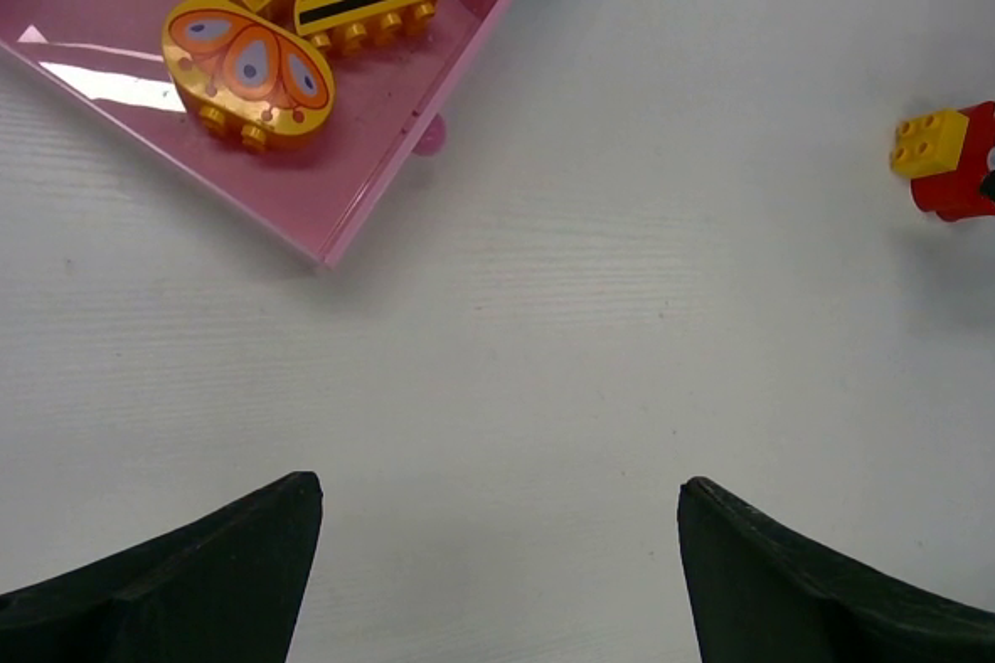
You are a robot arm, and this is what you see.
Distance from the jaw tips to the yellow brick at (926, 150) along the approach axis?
28.6 cm
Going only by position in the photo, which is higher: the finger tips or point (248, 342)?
point (248, 342)
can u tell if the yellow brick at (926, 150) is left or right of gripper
right
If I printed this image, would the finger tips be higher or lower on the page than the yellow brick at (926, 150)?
lower
